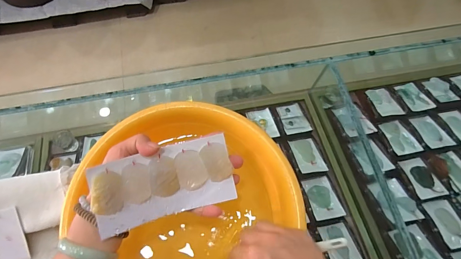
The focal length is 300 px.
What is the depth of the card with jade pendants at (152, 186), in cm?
33.0
